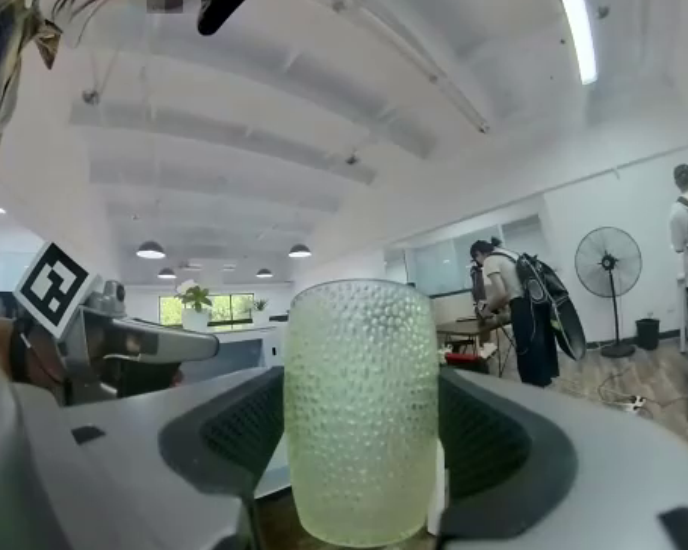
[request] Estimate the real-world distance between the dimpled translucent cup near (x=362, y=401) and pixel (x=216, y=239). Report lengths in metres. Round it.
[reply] I get 6.49 metres.
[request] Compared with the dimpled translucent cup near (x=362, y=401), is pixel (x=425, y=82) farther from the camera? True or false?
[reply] True.
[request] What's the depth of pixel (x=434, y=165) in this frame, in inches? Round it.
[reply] Pixel (x=434, y=165) sits about 141 inches away.
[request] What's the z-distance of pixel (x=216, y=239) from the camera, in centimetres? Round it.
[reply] The depth is 556 centimetres.
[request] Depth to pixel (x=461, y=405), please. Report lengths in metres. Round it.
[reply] The camera is 0.07 metres from pixel (x=461, y=405).
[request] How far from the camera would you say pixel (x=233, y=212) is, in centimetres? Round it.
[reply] Depth: 474 centimetres.
